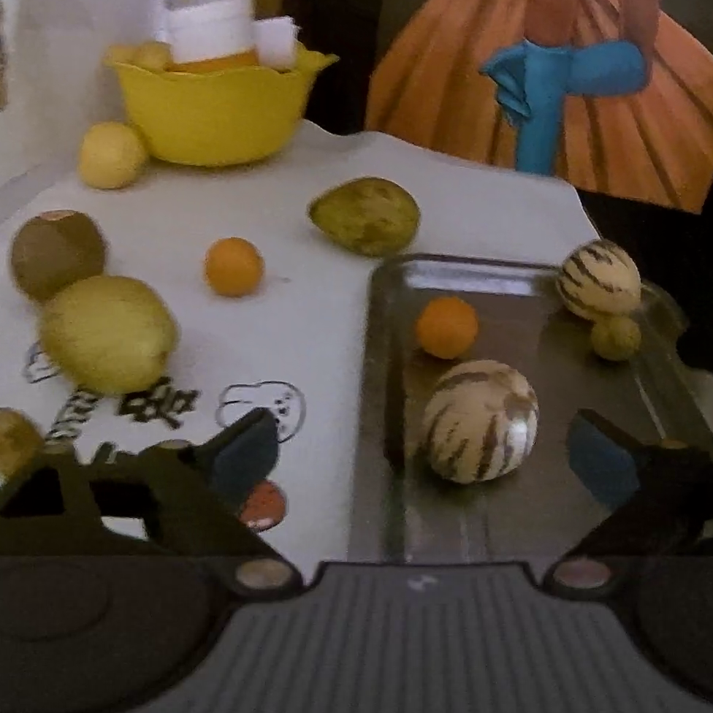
[request] If you ran np.flipud on the photo, which side would the metal tray at (491, 282) appear on, right or left?
A) left B) right
[reply] B
[request] Suppose the green mango is to be moved into the striped melon's column of the photo. Is the needed shift toward the left?
A) no B) yes
[reply] A
[request] In a mirror-image copy of this picture, where would the brown fruit at (58, 254) be relative to the striped melon: right or left?
A) right B) left
[reply] A
[request] If the picture were mirrored vertically, on which side of the lemon would the green mango show up, left or right?
A) left B) right
[reply] B
[request] If the small yellow-green fruit at (615, 337) and the pear were both pushed rightward across the camera's view, which of the pear or the small yellow-green fruit at (615, 337) would be in the lead?
A) the small yellow-green fruit B) the pear
[reply] A
[request] Would a student be correct in claiming the camera is closer to the pear than to the small yellow-green fruit at (615, 337)?
A) yes B) no
[reply] A
